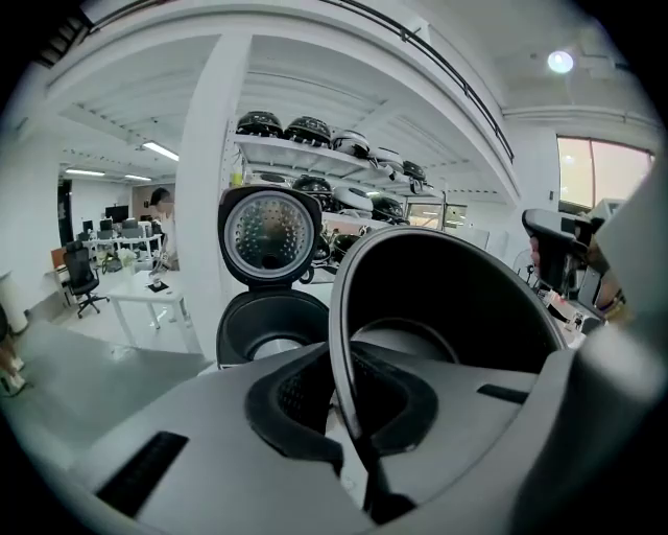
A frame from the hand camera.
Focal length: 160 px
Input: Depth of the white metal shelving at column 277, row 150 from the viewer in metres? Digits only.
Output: 0.925
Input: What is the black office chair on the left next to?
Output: It is next to a white table.
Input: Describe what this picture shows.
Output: A wide-angle view from a gripper holding a dark, round pot in a bright white workspace, with an open rice cooker behind it, shelves of appliances and an office area in the background.
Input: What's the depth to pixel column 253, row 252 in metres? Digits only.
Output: 0.397
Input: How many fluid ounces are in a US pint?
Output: 16 fluid ounces
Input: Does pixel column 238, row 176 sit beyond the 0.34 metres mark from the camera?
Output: Yes
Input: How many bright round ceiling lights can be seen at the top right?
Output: One
